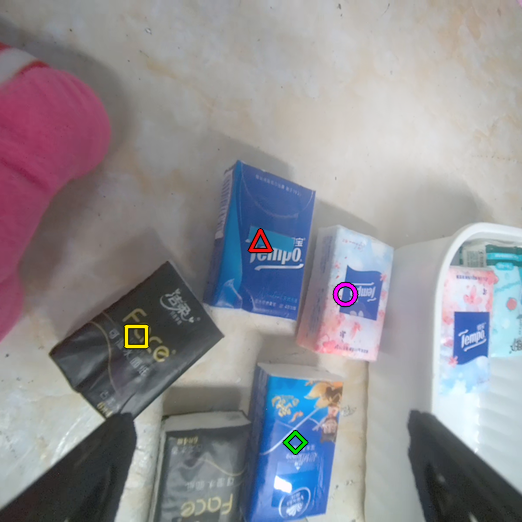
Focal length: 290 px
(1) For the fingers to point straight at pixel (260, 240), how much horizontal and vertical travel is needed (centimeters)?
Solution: 0.9 cm left and 2.8 cm up
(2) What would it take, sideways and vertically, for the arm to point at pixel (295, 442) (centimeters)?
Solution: 1.0 cm right and 6.9 cm down
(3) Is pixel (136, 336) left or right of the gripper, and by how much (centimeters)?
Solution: 6.4 cm left
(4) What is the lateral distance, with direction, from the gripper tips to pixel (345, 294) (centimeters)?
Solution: 4.1 cm right
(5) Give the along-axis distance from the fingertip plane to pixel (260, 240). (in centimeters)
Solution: 8.1 cm
